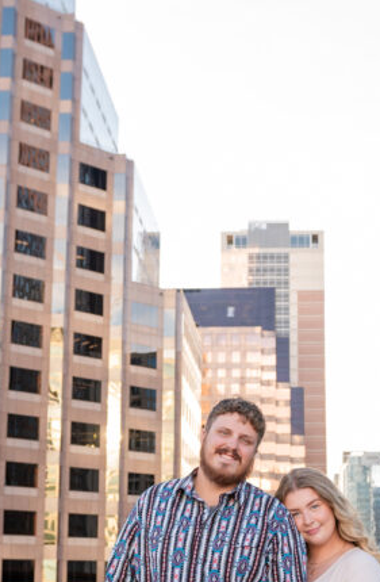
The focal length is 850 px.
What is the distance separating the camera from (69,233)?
6187cm

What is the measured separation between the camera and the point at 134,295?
6420cm

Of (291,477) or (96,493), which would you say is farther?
(96,493)

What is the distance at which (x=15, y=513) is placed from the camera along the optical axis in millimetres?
53046

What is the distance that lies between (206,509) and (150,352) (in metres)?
60.9

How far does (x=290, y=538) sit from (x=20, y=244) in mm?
57294

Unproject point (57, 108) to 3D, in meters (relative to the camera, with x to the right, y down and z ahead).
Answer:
(-9.26, -12.57, 63.30)

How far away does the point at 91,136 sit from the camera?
6797 cm

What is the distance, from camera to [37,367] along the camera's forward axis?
2252 inches

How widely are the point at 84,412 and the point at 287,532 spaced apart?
57.3 meters

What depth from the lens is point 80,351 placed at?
6030cm

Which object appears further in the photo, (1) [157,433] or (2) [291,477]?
(1) [157,433]

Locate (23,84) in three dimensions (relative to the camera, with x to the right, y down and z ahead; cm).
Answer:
(-1127, -1381, 6167)

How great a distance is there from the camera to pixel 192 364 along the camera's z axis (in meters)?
75.5

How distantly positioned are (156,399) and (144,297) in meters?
7.84

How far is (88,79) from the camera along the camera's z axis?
70.7 meters

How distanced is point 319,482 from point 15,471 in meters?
53.5

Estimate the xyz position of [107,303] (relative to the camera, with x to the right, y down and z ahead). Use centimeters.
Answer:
(-595, 107, 6275)

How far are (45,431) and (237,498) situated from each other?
5495cm

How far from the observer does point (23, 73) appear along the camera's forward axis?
62.0 meters

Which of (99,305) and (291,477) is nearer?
(291,477)
